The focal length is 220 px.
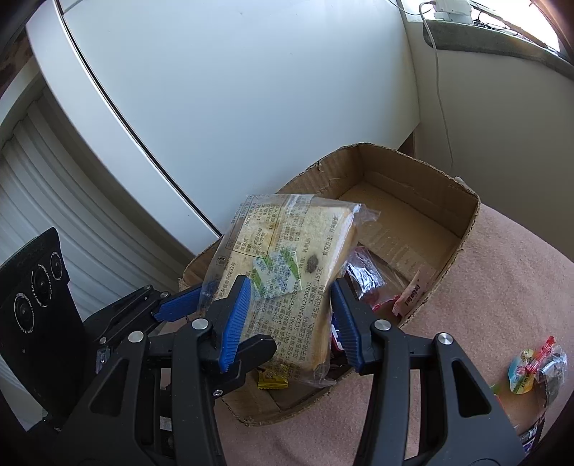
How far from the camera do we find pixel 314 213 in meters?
0.13

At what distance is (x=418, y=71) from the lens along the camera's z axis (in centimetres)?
39.6

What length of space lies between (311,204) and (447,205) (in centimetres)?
15.0

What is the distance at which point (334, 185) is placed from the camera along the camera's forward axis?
261 millimetres

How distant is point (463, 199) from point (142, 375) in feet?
0.78

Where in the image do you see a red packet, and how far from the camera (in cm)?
[365,276], 16.3 cm

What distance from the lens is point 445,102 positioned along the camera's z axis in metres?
0.40

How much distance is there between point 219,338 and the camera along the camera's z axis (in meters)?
0.07

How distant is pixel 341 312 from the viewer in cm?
9.5

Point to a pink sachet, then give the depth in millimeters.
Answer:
(412, 290), 160 millimeters

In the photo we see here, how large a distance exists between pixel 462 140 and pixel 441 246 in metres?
0.47

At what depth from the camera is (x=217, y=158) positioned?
0.23 meters

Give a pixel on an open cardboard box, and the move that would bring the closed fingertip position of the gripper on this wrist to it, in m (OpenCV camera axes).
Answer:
(445, 200), offset (0.152, -0.062, 0.046)

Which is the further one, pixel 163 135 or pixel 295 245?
pixel 163 135

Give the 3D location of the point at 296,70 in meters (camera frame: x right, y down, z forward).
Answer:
(0.010, -0.206, 0.238)

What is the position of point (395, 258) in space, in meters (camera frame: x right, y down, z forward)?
(0.105, 0.031, 0.197)

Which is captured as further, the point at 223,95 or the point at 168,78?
the point at 223,95

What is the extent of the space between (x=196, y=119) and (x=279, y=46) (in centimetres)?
14.1

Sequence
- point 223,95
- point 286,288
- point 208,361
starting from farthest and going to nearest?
point 223,95 → point 286,288 → point 208,361

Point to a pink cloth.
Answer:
[502, 286]

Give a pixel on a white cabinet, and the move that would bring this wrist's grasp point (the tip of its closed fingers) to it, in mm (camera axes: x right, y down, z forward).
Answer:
(233,89), offset (-61, -187, 76)

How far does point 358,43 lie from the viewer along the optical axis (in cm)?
27.4
